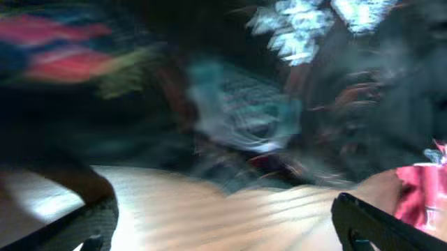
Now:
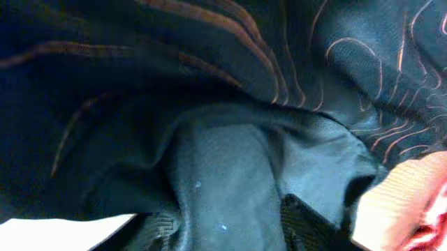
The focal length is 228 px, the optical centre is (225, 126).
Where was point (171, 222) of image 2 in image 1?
moved
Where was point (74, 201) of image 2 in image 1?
moved
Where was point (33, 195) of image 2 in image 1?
moved
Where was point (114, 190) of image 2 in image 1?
moved
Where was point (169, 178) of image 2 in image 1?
moved
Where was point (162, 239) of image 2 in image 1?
on the gripper
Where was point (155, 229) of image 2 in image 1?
on the gripper
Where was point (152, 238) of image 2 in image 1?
on the gripper
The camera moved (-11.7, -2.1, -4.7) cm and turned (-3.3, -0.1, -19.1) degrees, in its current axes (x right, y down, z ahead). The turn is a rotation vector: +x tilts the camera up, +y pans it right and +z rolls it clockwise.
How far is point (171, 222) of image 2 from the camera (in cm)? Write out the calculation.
Same point in image 1: it moved, so can't triangulate
Depth ≈ 7.9 cm
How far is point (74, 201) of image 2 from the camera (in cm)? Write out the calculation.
Same point in image 1: it moved, so can't triangulate
Depth ≈ 7.6 cm
